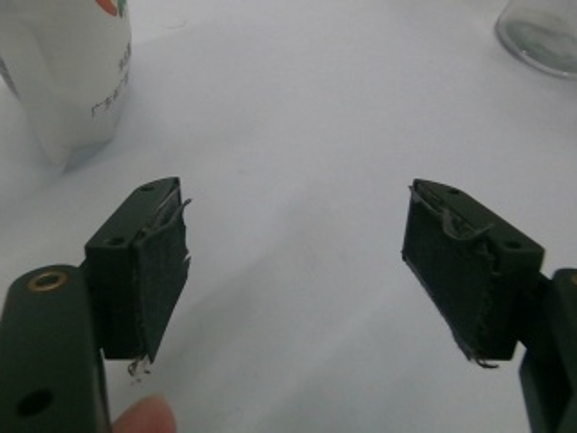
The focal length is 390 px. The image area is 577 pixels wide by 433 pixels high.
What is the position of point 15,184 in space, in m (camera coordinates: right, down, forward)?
(-0.108, -0.013, 0.149)

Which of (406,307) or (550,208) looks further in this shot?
(550,208)

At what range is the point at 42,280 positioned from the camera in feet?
0.229

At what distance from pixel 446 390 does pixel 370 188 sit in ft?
0.289

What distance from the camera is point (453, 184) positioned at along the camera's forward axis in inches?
7.71

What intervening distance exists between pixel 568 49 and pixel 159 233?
28.6 cm

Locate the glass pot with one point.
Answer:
(565, 35)

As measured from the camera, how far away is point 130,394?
0.391ft

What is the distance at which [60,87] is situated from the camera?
0.438 feet

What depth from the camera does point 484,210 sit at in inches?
3.51

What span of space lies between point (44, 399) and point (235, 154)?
140mm

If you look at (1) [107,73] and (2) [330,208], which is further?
(2) [330,208]

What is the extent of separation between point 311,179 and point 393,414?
0.325ft

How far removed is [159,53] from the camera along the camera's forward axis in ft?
0.676

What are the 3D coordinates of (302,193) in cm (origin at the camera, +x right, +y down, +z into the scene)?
(0.6, -1.0, 17.4)

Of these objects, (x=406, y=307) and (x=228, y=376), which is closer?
(x=228, y=376)

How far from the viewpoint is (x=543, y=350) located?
0.070m

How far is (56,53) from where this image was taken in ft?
0.412
